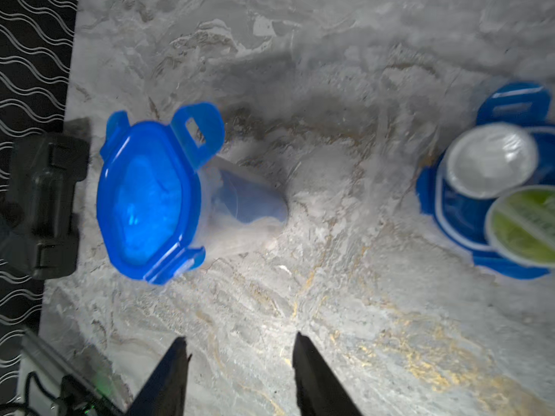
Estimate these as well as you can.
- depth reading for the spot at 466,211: 7.7 in
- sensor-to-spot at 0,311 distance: 17.1 in
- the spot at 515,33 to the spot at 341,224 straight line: 6.8 in
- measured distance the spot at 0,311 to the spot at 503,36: 31.6 in
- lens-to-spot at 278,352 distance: 9.8 in
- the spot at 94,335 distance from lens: 14.4 in
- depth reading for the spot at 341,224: 9.3 in
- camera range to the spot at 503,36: 8.1 in
